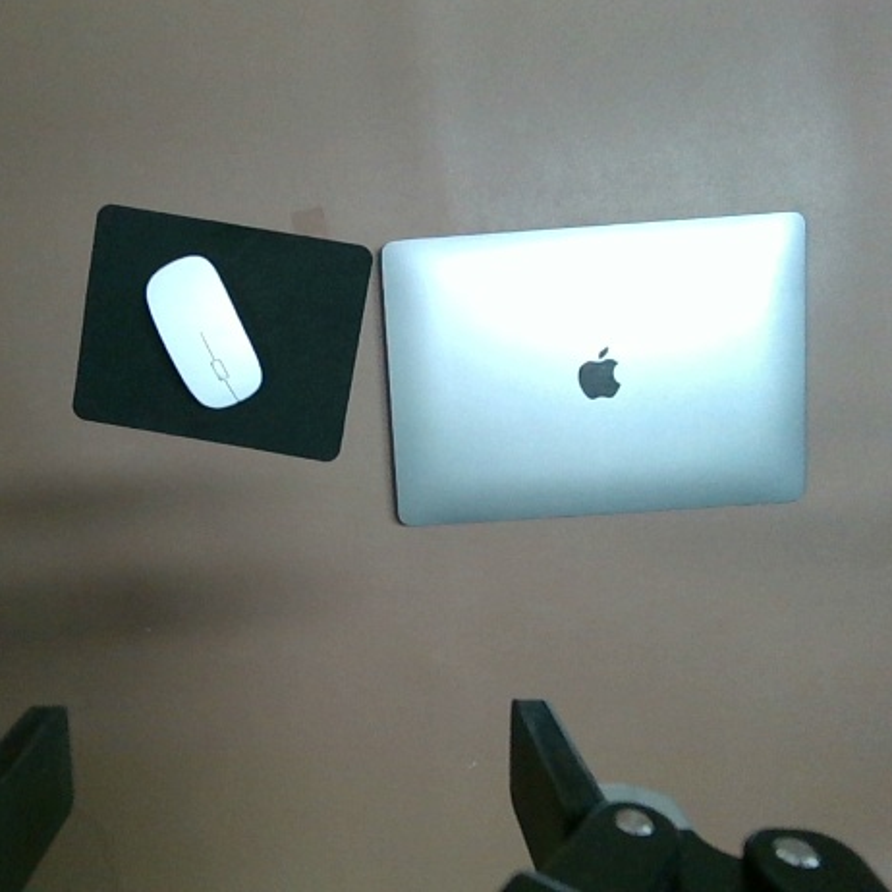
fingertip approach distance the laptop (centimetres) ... 39
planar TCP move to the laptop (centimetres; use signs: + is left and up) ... [-19, +8]
